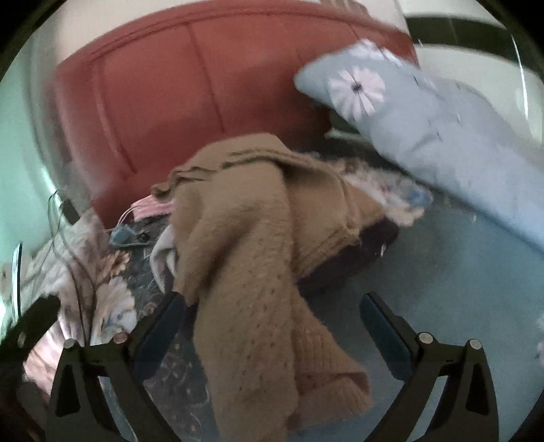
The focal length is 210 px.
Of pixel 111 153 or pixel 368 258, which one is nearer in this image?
pixel 368 258

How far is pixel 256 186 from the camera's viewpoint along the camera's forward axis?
0.139m

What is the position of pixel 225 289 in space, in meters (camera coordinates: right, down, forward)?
(-0.027, 0.034, 0.123)

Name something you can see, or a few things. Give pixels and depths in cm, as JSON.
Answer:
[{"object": "brown sweater", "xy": [258, 244], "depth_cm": 11.9}]

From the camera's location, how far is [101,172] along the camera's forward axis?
1.263 ft

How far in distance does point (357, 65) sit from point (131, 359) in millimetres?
623

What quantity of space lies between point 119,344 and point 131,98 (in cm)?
54.3

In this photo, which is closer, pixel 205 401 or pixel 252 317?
pixel 252 317

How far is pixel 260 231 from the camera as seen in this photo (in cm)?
12.1

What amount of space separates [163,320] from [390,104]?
0.506m

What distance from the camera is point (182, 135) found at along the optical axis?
451mm

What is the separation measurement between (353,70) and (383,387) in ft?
1.916

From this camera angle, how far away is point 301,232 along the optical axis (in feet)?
0.418

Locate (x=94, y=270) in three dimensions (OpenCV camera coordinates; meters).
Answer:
(-0.372, 0.076, 0.320)

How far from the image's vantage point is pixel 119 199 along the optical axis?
439 millimetres

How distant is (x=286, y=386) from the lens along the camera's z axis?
87mm

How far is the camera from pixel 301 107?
0.550 meters

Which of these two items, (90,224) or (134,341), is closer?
(134,341)
